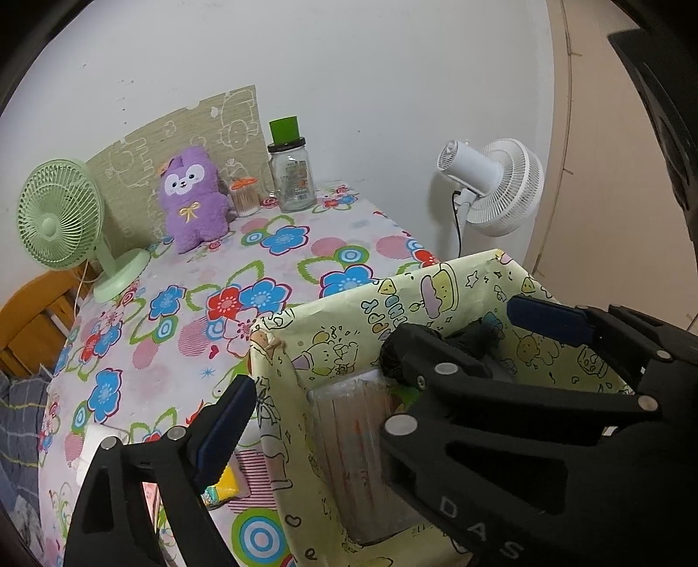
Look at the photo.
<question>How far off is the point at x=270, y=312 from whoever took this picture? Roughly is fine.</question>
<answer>About 30 cm from the camera.</answer>
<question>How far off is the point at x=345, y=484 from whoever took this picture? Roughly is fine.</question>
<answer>About 14 cm from the camera.</answer>
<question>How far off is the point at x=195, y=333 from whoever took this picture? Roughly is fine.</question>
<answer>About 29 cm from the camera.</answer>
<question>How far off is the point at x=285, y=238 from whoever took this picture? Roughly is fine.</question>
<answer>About 42 cm from the camera.</answer>
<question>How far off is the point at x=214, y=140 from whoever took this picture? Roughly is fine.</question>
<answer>About 45 cm from the camera.</answer>
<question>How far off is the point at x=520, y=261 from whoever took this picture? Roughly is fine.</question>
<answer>About 115 cm from the camera.</answer>
